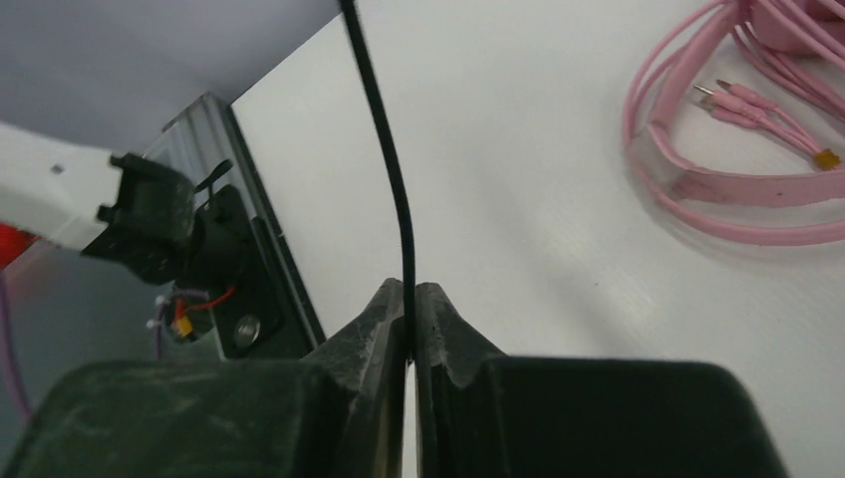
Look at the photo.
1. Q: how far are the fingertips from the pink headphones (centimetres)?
30.3 cm, roughly.
